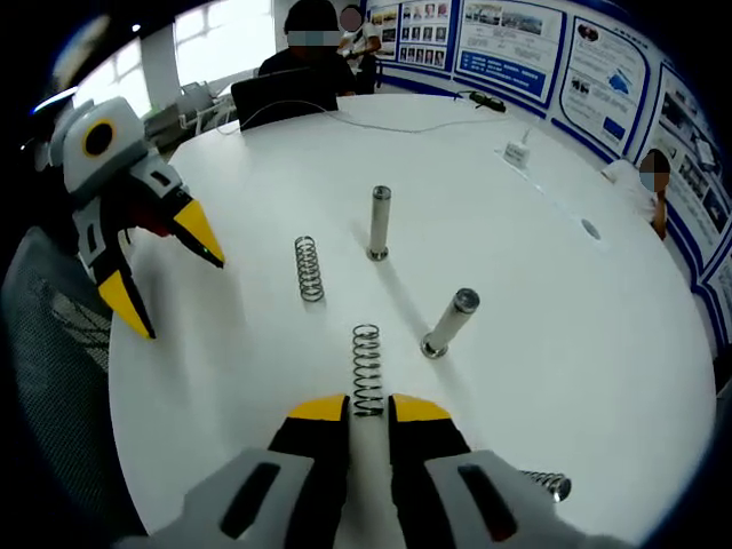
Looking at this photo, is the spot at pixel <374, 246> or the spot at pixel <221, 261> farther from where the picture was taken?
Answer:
I think the spot at pixel <374, 246>.
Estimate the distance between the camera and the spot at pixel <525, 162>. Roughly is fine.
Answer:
Somewhere near 12 inches.
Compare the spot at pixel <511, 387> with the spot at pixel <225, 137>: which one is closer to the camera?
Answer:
The spot at pixel <511, 387> sits closer.
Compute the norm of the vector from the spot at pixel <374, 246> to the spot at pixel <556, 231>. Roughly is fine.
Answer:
Roughly 9 inches in a straight line.
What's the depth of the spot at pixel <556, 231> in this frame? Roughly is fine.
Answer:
The camera is 9 inches from the spot at pixel <556, 231>.
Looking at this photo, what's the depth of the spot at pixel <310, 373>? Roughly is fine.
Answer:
The spot at pixel <310, 373> sits about 5 inches away.
